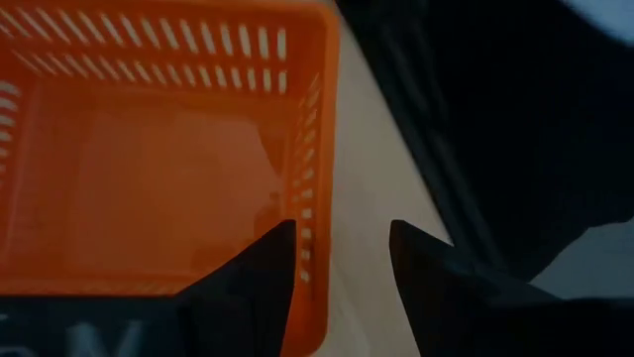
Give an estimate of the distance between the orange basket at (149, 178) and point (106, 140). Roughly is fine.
~29mm
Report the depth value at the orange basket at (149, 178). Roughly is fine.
~159mm
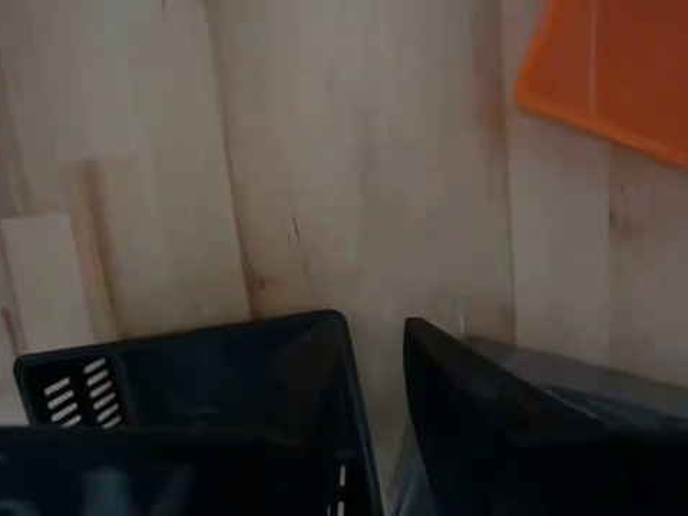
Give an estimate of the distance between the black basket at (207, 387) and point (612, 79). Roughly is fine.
~260mm
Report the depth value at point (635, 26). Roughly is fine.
~214mm
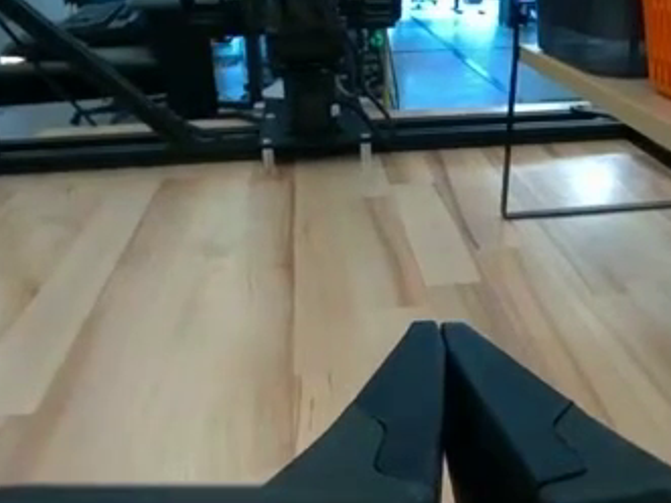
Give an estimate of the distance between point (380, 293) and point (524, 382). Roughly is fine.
~380mm
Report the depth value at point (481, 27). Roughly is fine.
~3860mm
